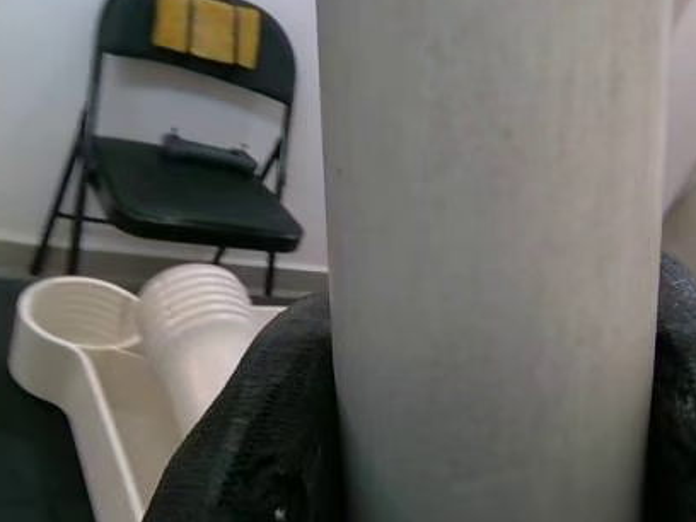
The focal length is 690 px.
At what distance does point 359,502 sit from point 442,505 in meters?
0.011

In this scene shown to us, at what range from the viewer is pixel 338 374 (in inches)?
2.81

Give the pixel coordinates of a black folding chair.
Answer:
(197,161)

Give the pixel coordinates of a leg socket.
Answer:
[72, 319]

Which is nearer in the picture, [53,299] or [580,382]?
[580,382]

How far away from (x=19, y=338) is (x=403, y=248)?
316mm

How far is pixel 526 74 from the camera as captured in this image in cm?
5.6

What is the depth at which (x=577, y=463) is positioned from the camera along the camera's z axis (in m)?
0.062

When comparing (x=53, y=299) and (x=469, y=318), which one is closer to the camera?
(x=469, y=318)

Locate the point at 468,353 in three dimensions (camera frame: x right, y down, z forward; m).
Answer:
(0.011, 0.008, 0.060)

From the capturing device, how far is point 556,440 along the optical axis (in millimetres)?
61

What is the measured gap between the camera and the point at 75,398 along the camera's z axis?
1.051 ft

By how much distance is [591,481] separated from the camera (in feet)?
0.208

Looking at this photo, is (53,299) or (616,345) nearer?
(616,345)

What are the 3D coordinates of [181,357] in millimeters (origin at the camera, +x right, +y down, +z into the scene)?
(-74, 43, 323)

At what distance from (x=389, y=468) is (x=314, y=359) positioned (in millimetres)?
14

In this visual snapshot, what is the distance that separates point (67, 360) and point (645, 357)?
12.04 inches

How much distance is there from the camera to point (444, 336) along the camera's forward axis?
61 mm

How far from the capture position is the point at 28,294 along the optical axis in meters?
0.348
